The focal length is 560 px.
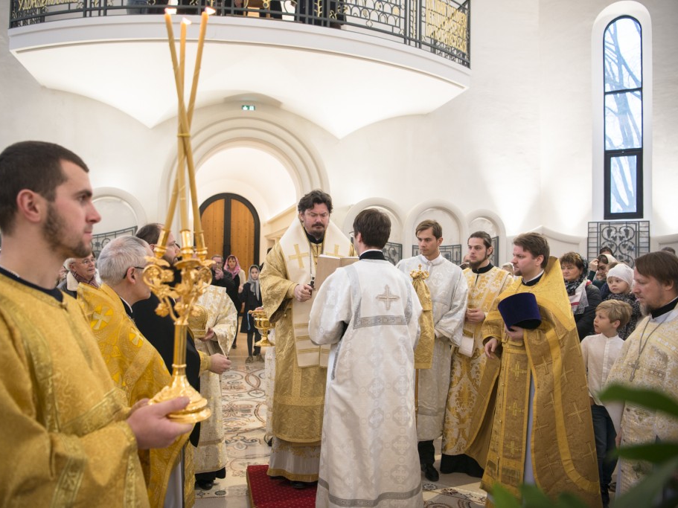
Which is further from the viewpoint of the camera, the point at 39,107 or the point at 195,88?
the point at 39,107

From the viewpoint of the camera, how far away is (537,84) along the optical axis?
11.5 metres

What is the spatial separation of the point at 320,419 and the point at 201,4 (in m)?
6.62

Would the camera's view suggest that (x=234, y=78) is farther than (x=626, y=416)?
Yes

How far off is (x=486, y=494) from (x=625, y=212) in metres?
9.04

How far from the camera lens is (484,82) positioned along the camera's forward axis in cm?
1124

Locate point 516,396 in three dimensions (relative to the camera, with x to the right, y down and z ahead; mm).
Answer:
(1142, 921, 3624)

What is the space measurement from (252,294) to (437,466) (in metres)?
6.26

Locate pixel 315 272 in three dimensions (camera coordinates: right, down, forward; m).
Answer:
(-0.17, 0.14, 4.10)

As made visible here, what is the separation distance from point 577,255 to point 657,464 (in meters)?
5.19

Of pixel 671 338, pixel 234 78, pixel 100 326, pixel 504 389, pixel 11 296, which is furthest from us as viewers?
pixel 234 78

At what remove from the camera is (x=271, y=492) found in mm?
3948

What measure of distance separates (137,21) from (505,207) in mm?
7517

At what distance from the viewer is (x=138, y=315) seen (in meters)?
2.79

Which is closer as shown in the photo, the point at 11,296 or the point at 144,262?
the point at 11,296

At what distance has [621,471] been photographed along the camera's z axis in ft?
9.89

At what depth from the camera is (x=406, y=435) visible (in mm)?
3222

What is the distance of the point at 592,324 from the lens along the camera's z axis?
4938 mm

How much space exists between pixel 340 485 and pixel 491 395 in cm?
150

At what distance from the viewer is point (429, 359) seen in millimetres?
4044

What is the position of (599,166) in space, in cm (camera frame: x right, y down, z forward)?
(536, -181, 1159)

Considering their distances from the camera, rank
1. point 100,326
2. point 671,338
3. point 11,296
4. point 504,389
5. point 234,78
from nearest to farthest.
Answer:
1. point 11,296
2. point 100,326
3. point 671,338
4. point 504,389
5. point 234,78

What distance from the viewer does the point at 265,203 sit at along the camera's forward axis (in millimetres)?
17718
